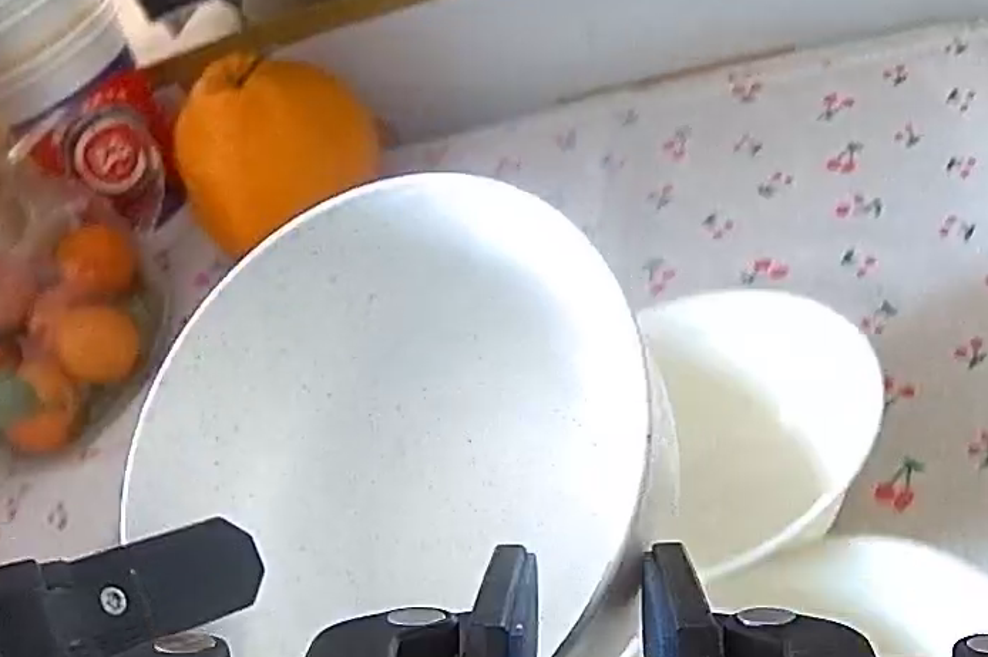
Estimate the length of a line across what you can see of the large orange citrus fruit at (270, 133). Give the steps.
Actual size ≈ 8.5 cm
Edge pixels: (184, 184), (348, 88)
Size in the image = √((348 - 184)² + (184 - 88)²) = 190 px
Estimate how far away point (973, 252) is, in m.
0.357
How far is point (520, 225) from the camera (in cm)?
17.2
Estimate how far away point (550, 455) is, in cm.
17.2
